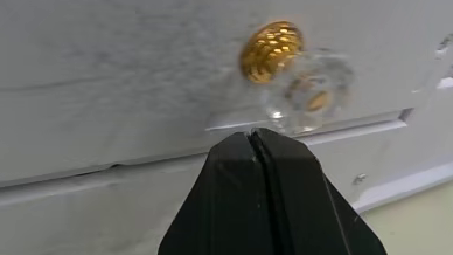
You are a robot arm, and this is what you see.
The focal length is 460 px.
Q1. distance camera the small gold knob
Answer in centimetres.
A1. 9.1cm

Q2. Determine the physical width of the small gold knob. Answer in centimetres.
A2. 1.4cm

